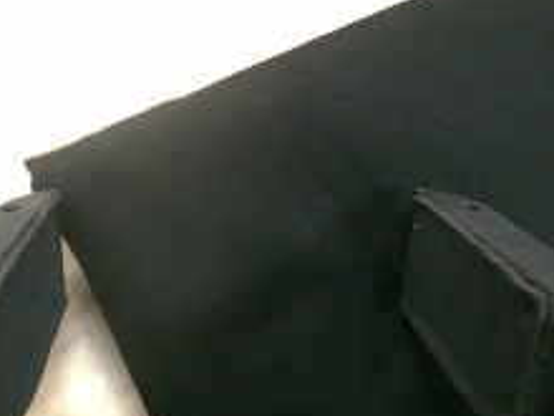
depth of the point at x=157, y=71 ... 0.16 metres
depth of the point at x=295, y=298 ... 0.11 metres
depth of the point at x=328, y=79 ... 0.17 metres
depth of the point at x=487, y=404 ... 0.09 metres
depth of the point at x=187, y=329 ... 0.10 metres
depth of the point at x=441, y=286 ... 0.10 metres
